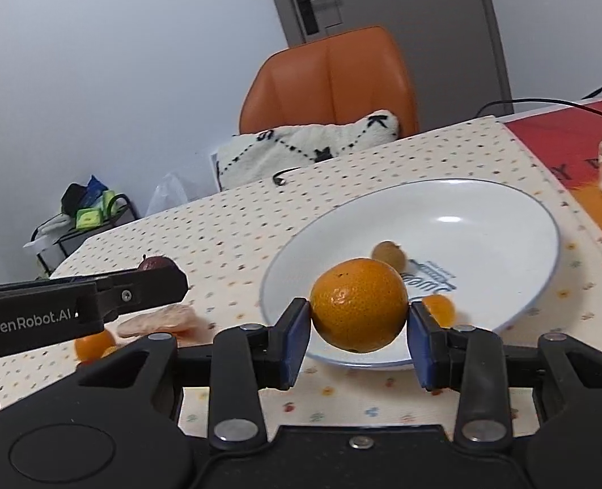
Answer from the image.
Q: Where along the depth axis is the spot at pixel (266, 128), counting from the camera? In centimeters, please. A rough figure will do. Don't use digits.
A: one hundred seven centimetres
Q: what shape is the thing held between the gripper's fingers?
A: round, like a ball
Q: Could you tell me how far apart the spot at pixel (324, 7) and the white plate at (491, 225) really are? In centimeters, please. A rough figure will do. Don't use digits.
A: one hundred fifty-nine centimetres
Q: Please tell me the depth of the white plate at (491, 225) as seen from the camera. In centimeters, please. A rough figure will do. Don't use digits.
A: thirty centimetres
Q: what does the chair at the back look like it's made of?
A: leather or faux leather
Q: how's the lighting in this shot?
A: it's evenly lit indoors, with a bright reflection on the dish.
